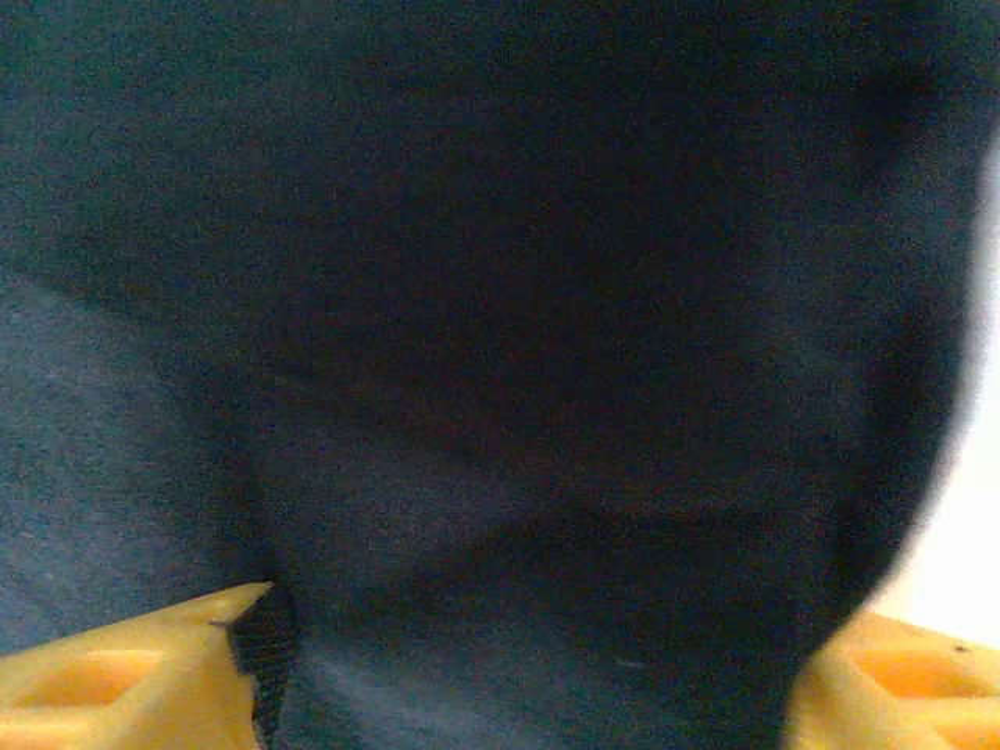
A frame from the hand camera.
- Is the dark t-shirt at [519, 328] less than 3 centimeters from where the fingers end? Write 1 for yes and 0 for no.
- 0
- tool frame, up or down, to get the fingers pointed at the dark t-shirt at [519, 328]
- up
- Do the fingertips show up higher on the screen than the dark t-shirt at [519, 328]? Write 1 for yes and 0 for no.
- 0
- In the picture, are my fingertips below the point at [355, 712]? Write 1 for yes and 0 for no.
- 0
